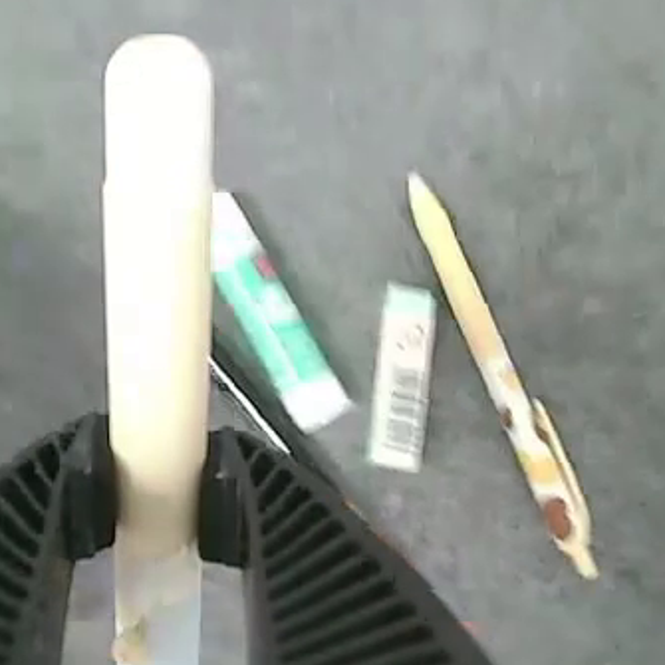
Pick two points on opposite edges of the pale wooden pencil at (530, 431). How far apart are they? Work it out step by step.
True size ≈ 14.9 cm
Opposite edges: (417, 174), (595, 577)
Size in the image = √((595 − 417)² + (577 − 174)²) = 441 px
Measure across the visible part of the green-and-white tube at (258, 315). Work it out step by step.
True size ≈ 1.9 cm
Opposite edges: (240, 326), (290, 298)
Size in the image = √((290 − 240)² + (326 − 298)²) = 57 px
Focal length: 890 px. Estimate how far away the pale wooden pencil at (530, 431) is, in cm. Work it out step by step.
Distance from the camera = focal length × true size / size in the image = 890 × 14.9 / 441 = 30.1 cm
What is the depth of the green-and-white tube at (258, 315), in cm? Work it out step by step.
Distance from the camera = focal length × true size / size in the image = 890 × 1.9 / 57 = 29.7 cm
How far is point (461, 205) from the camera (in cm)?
32.2
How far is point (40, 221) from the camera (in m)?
0.313
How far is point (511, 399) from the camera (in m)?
0.303
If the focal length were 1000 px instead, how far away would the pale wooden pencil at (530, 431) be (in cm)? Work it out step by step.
Distance from the camera = focal length × true size / size in the image = 1000 × 14.9 / 441 = 33.8 cm
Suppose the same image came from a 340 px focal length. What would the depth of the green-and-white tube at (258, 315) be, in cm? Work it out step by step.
Distance from the camera = focal length × true size / size in the image = 340 × 1.9 / 57 = 11.3 cm
